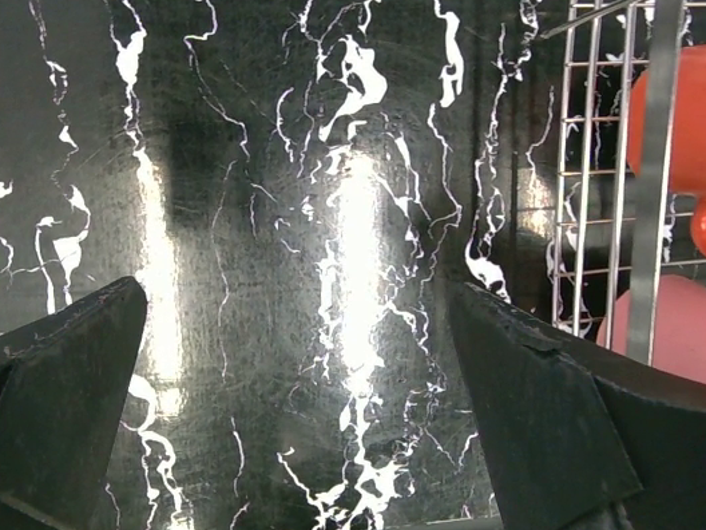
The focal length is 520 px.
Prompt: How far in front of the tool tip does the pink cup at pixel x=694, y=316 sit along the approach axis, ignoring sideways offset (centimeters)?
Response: Approx. 5.4 cm.

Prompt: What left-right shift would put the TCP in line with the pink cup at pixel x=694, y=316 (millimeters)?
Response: It's 202 mm to the right.

